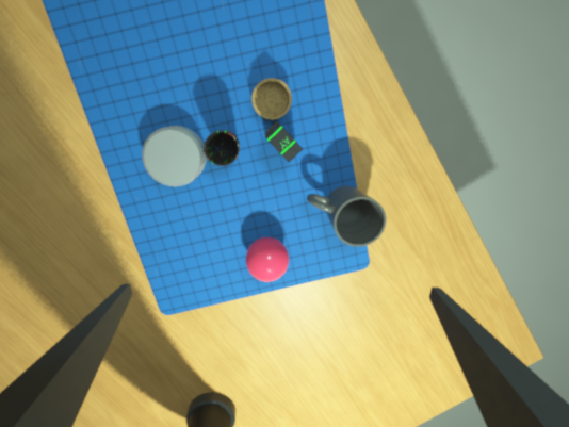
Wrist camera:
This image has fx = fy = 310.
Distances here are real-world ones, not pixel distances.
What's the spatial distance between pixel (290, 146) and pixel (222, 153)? Approximately 12.3 cm
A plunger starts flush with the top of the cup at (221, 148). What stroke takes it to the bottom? Approximately 6.7 cm
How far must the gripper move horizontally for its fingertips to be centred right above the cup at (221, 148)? Approximately 5.5 cm
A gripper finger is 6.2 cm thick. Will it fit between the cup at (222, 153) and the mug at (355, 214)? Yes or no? Yes
